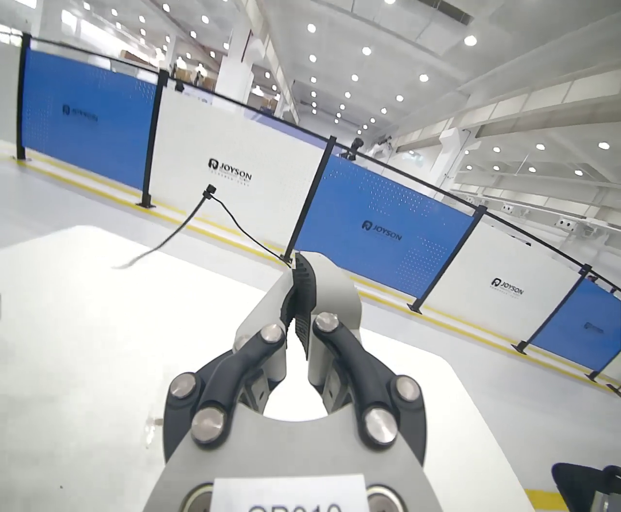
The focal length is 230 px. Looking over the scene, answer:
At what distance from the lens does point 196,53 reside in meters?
5.512

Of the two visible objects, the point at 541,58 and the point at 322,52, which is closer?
the point at 541,58

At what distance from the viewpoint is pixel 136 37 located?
201.91 inches

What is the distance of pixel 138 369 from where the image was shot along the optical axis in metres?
0.306

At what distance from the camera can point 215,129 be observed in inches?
76.04

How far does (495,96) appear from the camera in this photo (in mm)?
3780

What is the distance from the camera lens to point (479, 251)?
7.114ft

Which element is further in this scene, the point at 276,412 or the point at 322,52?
the point at 322,52

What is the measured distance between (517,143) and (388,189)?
4.268 metres

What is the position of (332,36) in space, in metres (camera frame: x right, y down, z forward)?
(0.531, -4.149, 4.177)

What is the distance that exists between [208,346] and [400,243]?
2.099m

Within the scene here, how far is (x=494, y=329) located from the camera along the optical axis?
7.981 ft

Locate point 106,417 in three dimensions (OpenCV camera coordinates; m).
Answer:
(-0.219, 0.179, 0.244)

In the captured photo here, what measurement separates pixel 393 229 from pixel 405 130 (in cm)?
518.0

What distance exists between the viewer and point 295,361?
16.64 inches

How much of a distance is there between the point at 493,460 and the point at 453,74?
18.614 ft

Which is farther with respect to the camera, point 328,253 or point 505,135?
point 505,135
